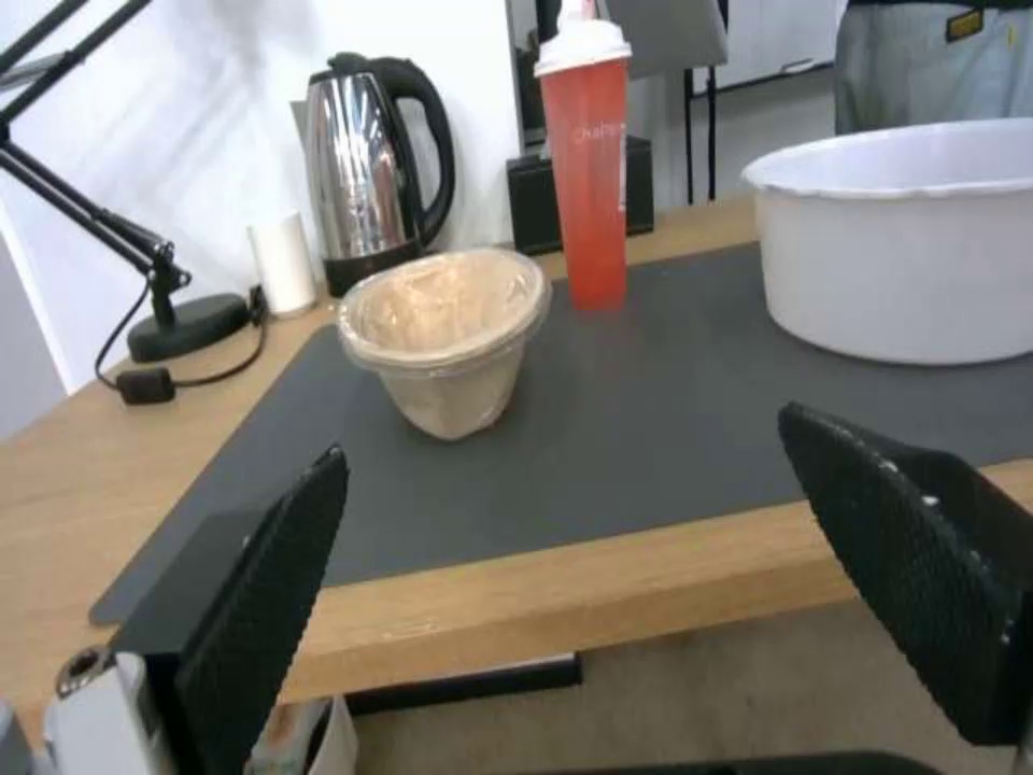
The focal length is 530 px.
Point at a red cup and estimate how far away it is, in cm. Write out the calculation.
Pixel: (586, 98)
Edge pixels: (554, 184), (624, 184)
Size in the image = 624 - 554 = 70 px
Actual size ≈ 6.5 cm
Distance = focal length · actual size / size in the image = 530 · 6.5 / 70 = 49.2 cm
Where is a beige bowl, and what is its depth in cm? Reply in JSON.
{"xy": [442, 324], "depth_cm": 46.7}
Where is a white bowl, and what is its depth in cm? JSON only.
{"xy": [899, 229], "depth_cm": 30.8}
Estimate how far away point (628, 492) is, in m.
0.292
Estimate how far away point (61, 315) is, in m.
0.902
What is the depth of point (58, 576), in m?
0.320
